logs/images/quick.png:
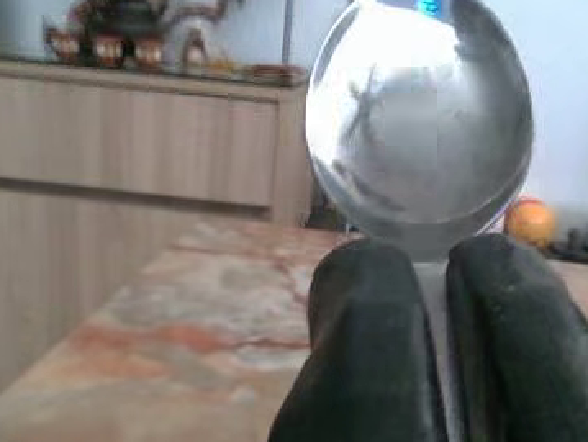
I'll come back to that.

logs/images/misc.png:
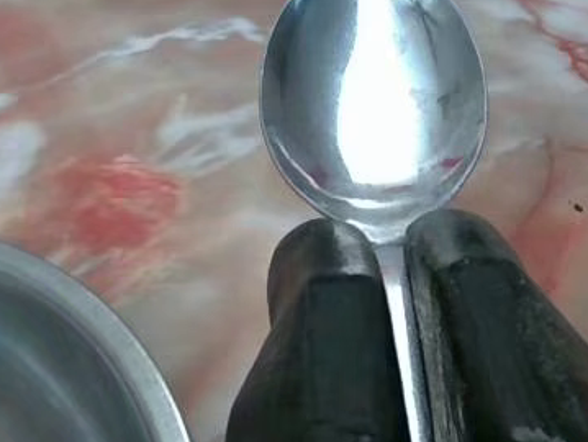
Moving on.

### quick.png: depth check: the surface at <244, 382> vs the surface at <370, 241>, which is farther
the surface at <244, 382>

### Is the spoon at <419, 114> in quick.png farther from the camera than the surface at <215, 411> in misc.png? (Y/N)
N

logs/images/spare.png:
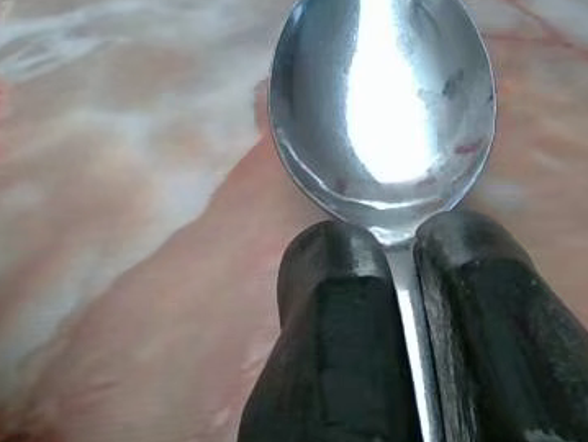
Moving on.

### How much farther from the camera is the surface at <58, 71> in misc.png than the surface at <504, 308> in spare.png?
18.9 cm

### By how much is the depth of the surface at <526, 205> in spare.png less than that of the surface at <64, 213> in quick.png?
85.2 cm

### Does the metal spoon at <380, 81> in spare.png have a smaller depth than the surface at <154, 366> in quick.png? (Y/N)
Y

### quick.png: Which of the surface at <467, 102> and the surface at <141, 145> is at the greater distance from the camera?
the surface at <141, 145>

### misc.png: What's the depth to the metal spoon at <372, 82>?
12.1 cm

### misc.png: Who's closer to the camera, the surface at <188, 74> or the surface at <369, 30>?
the surface at <369, 30>

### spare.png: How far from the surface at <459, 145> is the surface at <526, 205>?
2.1 cm

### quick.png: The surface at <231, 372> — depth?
46.7 cm

